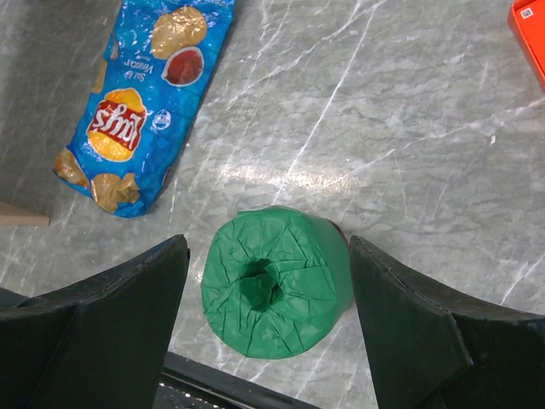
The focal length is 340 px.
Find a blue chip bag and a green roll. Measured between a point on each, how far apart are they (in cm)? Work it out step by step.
Blue chip bag: pixel (163, 47), depth: about 42.2 cm
Green roll: pixel (286, 313), depth: about 23.4 cm
Difference in the image plane: about 31.4 cm
Depth difference = 42.2 - 23.4 = 18.8 cm
Distance = sqrt(difference in the image plane^2 + depth difference^2) = sqrt(31.4^2 + 18.8^2) = 36.6 cm
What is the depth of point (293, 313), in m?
0.231
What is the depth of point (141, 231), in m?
0.436
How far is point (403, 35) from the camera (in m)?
0.331
